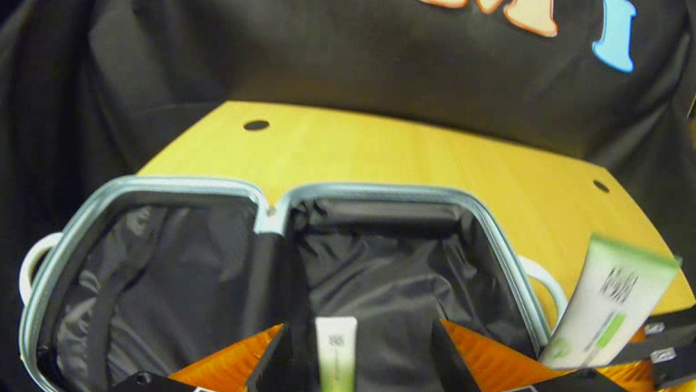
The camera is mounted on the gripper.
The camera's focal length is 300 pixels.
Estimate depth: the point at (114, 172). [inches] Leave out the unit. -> 26.0
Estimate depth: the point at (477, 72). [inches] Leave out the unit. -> 21.2
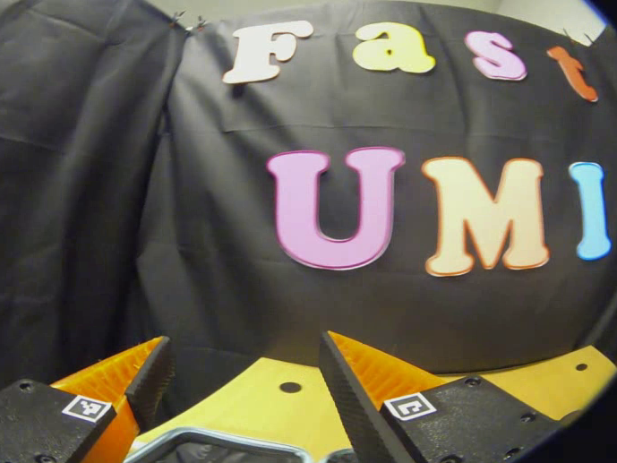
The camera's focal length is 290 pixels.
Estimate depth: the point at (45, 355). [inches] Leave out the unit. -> 15.3
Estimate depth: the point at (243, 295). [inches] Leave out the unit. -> 28.3
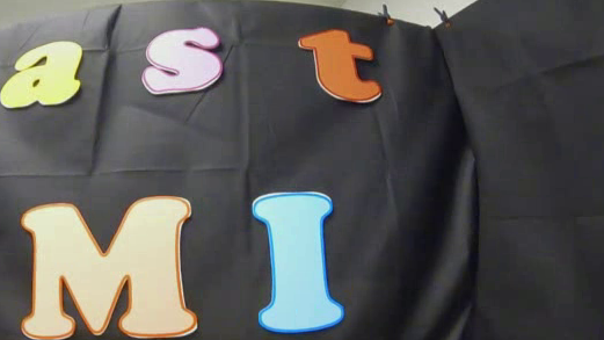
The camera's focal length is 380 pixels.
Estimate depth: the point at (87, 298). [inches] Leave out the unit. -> 21.5
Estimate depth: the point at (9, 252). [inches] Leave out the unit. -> 21.1
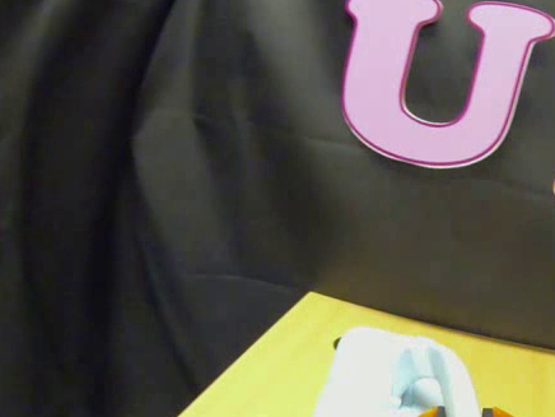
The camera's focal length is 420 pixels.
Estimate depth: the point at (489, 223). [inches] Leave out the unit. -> 22.8
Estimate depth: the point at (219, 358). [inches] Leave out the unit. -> 38.7
